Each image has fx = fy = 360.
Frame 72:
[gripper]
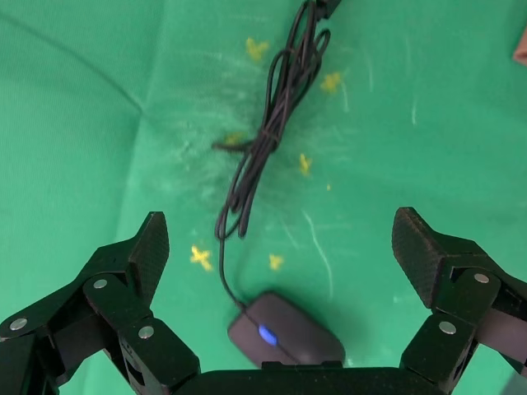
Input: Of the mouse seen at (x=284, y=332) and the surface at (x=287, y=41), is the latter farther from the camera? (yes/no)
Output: No.
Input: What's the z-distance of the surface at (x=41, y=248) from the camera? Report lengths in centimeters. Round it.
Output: 25
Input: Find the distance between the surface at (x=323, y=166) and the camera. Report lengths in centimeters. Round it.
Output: 28
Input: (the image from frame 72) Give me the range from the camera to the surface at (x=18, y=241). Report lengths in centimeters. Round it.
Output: 25
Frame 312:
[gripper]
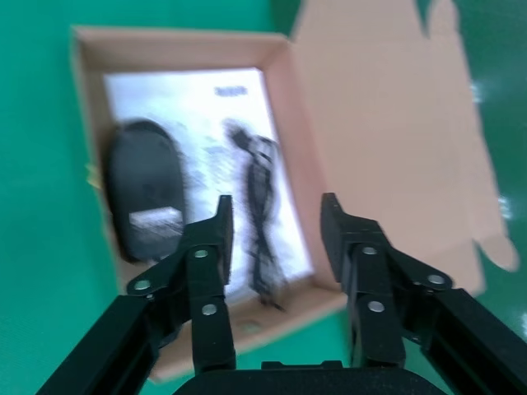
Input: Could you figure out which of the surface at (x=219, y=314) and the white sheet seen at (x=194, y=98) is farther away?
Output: white sheet seen at (x=194, y=98)
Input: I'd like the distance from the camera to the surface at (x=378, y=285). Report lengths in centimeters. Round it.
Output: 10
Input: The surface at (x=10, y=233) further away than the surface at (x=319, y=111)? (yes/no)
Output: No.
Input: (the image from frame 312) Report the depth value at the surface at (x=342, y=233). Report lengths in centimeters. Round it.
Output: 13
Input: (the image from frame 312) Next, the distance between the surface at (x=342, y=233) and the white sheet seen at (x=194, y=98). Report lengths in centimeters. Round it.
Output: 24
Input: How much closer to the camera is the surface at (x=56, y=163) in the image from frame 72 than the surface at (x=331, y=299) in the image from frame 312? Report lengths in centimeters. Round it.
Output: 7
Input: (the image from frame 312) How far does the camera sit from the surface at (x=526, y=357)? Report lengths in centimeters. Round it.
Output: 8
